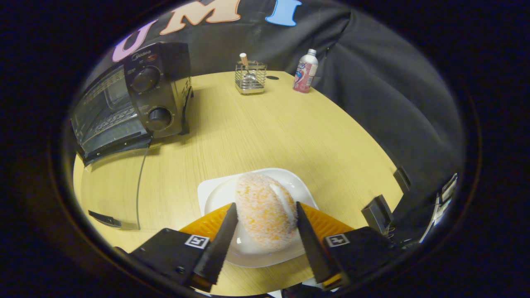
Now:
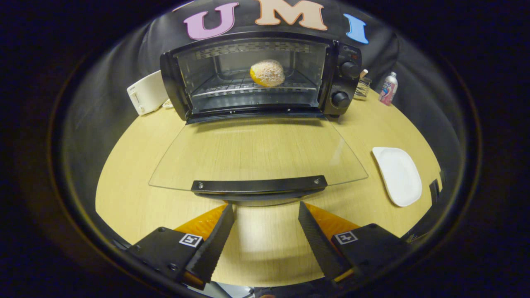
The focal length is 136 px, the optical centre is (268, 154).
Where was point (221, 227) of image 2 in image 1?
on the gripper
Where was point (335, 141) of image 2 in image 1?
[161, 173]
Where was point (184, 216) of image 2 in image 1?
out of view
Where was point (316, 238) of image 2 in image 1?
on the gripper
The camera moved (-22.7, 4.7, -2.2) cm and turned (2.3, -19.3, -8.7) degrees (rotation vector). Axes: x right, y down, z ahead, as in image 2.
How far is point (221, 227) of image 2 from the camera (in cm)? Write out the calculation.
Match in image 1: it moves with the camera, so can't triangulate
Depth ≈ 9.7 cm
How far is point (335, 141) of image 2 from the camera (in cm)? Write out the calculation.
Match in image 1: (161, 173)
Lens distortion: too large to triangulate
Depth ≈ 22.5 cm
